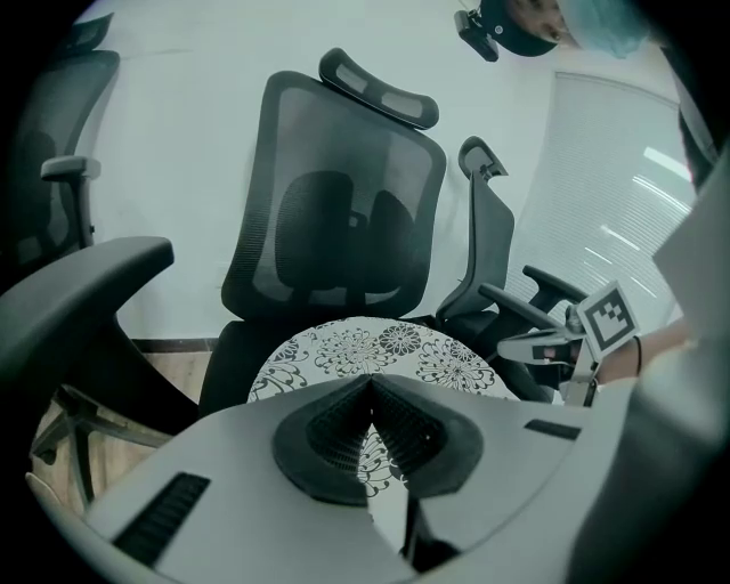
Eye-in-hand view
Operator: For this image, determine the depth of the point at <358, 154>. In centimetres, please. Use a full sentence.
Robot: The camera is separated from the point at <358, 154> by 31.4 centimetres.
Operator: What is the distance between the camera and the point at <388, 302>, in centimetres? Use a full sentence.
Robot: The depth of the point at <388, 302> is 45.3 centimetres.
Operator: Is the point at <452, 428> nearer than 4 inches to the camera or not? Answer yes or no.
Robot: yes
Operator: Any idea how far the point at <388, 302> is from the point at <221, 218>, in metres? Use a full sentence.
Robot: The direct distance between the point at <388, 302> and the point at <221, 218> works out to 0.539 metres.
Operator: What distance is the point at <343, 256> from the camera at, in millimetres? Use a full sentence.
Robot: The distance from the camera to the point at <343, 256> is 349 millimetres.
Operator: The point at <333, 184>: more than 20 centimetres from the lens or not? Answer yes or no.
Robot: yes
